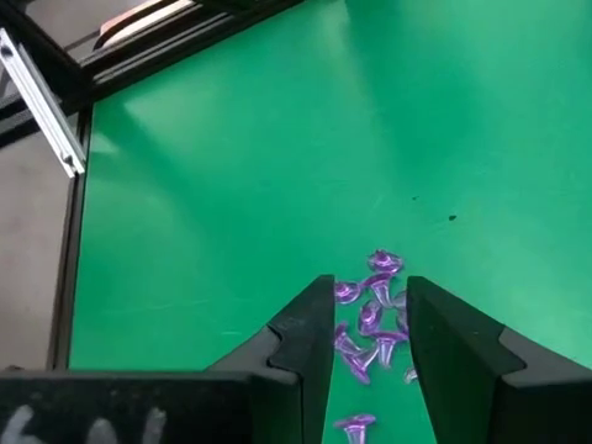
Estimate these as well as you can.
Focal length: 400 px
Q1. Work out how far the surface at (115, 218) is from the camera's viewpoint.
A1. 15.8 inches

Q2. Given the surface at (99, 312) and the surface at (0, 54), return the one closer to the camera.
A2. the surface at (99, 312)

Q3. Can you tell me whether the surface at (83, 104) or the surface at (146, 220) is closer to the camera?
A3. the surface at (146, 220)

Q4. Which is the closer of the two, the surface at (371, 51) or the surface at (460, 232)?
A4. the surface at (460, 232)

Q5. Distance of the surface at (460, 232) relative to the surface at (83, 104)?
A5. 18.9 inches

